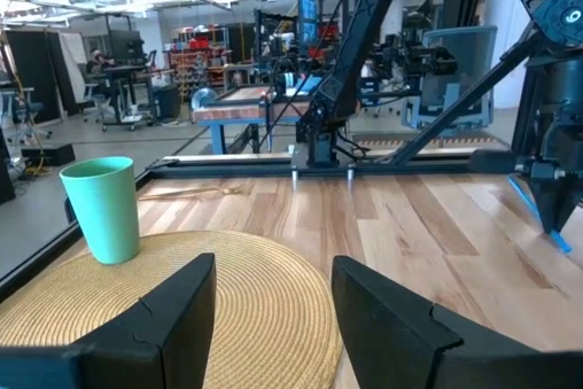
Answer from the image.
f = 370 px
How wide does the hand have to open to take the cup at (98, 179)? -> 2.7 inches
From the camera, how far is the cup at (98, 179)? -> 16.4 inches
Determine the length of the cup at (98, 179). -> 5.3 inches
